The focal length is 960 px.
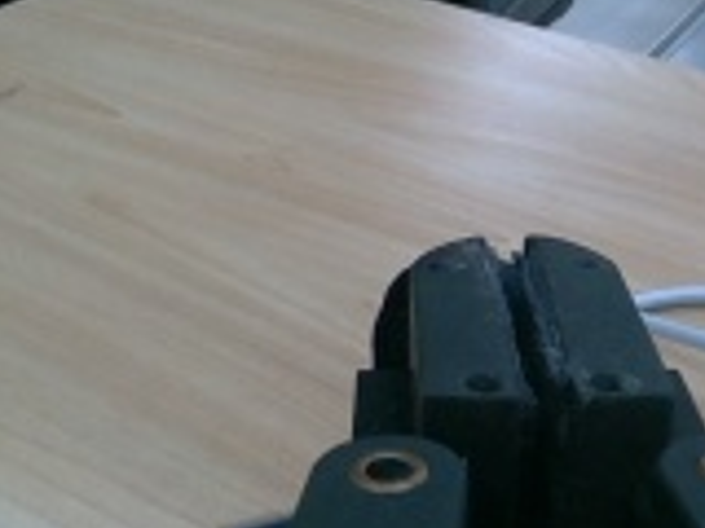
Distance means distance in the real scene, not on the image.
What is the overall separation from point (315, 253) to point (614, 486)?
0.26 metres

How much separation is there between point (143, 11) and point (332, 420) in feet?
1.01

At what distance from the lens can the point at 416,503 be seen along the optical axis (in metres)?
0.07

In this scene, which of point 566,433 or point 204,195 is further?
point 204,195

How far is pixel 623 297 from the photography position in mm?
93

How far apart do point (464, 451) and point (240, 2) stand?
0.47 metres

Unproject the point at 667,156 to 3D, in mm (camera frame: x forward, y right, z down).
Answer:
(389, 131, -45)

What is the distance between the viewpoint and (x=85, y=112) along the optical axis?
1.347 feet

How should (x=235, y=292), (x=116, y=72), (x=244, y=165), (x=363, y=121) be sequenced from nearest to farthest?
(x=235, y=292)
(x=244, y=165)
(x=363, y=121)
(x=116, y=72)

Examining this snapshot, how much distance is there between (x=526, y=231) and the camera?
1.133ft

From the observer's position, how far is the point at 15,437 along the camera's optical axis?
26.4 cm

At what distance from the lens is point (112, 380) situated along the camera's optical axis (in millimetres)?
282

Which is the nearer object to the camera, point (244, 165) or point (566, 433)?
point (566, 433)

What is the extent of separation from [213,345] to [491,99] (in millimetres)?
196

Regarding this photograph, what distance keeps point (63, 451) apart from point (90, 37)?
27.0cm

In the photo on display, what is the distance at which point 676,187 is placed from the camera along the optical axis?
1.215 feet

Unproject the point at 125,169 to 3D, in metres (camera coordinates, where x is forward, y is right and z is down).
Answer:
(0.375, -0.086, -0.036)

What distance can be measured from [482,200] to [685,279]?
0.08m

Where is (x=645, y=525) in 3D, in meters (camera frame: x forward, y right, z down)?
(0.074, 0.023, 0.021)

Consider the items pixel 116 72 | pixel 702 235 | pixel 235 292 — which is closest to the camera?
pixel 235 292

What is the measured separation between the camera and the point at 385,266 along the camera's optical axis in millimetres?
326

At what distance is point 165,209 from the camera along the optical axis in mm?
353

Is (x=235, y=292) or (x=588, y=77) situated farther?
(x=588, y=77)
